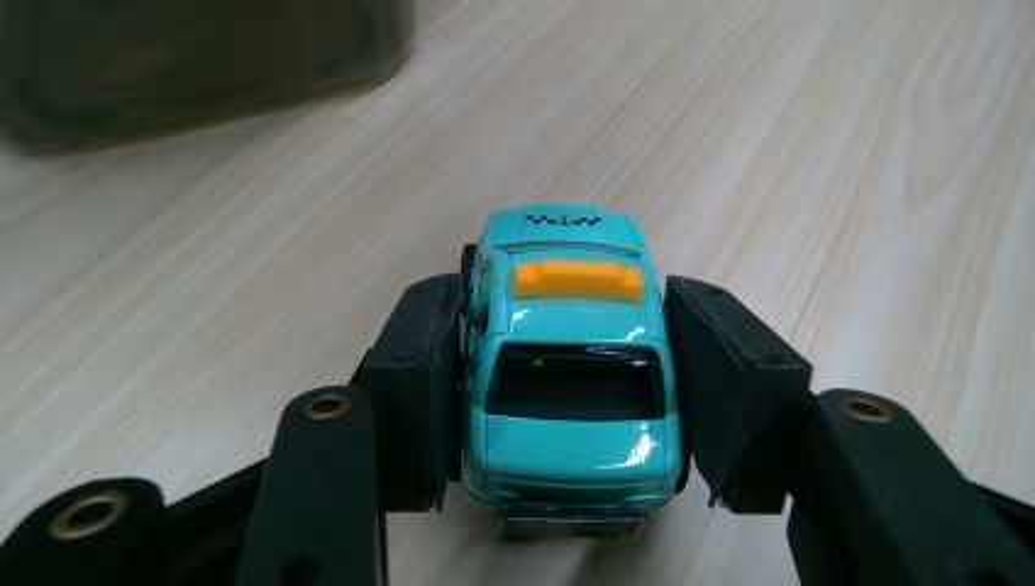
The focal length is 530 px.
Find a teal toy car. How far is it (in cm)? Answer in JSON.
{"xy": [569, 367], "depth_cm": 7.5}
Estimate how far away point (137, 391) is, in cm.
11.1
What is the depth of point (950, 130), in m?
0.165
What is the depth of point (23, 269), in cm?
12.6
